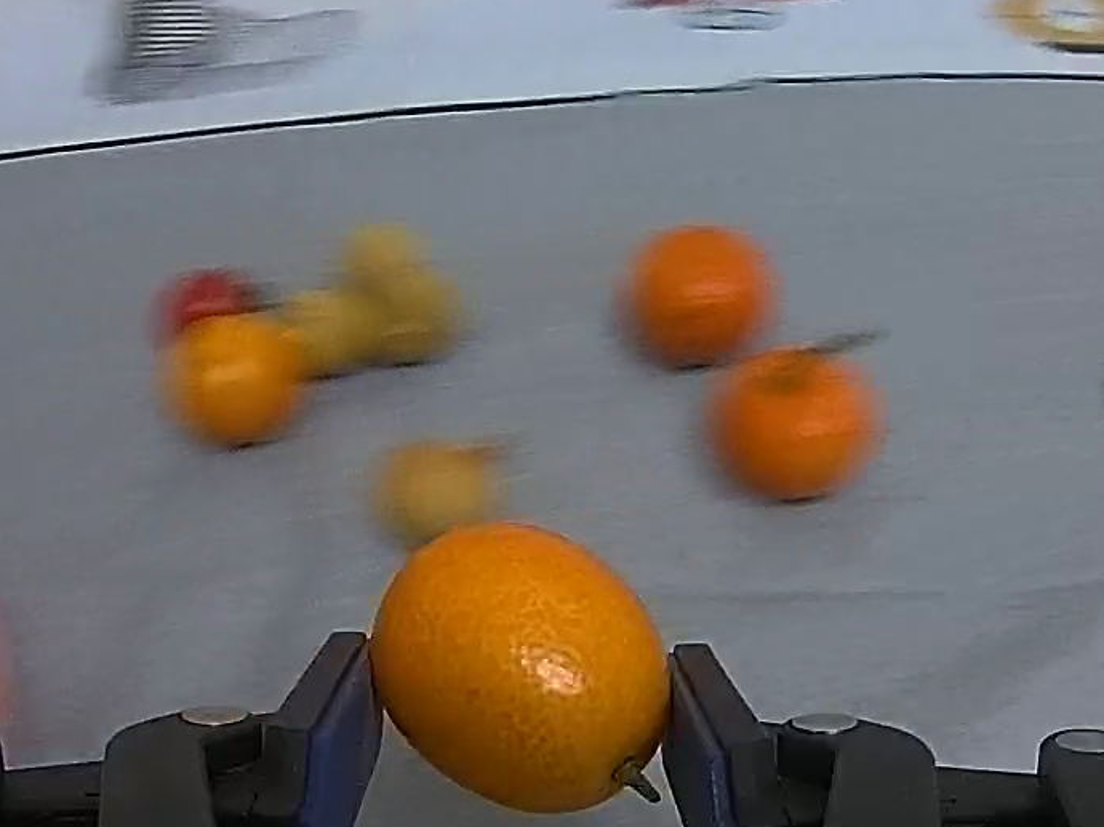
Please work out how wide the small oval orange fruit is. Measure in meters.
I'd put it at 0.035 m.
